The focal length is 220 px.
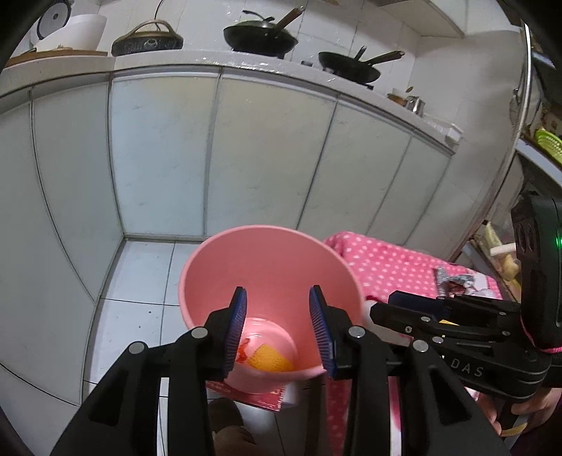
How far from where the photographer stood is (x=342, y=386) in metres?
0.20

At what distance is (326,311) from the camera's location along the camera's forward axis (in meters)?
0.10

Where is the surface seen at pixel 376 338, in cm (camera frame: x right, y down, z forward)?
(3.8, 4.0, 7.3)

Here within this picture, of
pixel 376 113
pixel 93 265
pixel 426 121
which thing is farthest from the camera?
pixel 426 121

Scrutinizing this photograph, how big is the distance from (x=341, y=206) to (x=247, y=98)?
58.8 cm

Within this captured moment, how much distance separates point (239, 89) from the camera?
540mm

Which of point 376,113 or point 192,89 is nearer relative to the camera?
point 192,89

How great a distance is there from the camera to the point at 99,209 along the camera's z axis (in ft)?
1.79

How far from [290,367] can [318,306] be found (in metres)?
0.33

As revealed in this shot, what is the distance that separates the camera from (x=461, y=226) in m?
0.83

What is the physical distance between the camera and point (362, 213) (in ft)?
3.20

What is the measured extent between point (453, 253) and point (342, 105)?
63.3 centimetres

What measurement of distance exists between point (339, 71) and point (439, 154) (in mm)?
636

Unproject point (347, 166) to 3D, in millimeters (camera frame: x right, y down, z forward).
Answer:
(268, -284, 796)

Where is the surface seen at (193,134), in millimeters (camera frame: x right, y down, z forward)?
(-279, -333, 603)

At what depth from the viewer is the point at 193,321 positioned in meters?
0.19

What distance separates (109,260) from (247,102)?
0.75 m

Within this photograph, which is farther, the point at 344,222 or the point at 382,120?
the point at 344,222

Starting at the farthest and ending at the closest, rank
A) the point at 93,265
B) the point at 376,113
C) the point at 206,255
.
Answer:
the point at 376,113 → the point at 93,265 → the point at 206,255

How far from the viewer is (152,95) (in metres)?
0.47

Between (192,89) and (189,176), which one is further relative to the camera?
(189,176)

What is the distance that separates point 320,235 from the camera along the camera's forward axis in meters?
1.02

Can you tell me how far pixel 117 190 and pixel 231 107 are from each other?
52.4cm
